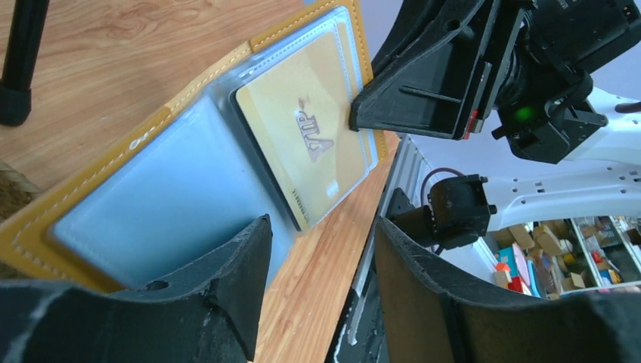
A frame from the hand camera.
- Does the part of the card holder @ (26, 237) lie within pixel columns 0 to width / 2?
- Yes.
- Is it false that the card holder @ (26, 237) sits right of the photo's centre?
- Yes.
